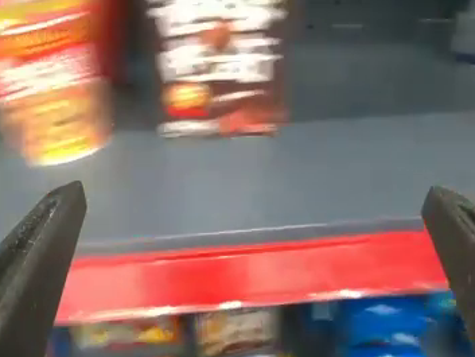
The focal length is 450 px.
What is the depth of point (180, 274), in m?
0.27
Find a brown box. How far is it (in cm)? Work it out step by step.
Location: (218, 57)
Endpoints: (156, 56), (283, 56)
Span in the image = 283 - 156 = 127 px
Real span ≈ 8.6 cm
Depth = focal length * real span / span in the image = 450 * 8.6 / 127 = 30.5 cm
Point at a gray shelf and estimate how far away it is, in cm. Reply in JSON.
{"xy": [329, 178], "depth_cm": 31.1}
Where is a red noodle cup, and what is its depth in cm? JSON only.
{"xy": [45, 69], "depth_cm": 27.3}
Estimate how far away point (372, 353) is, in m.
0.52
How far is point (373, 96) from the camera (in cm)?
39.3
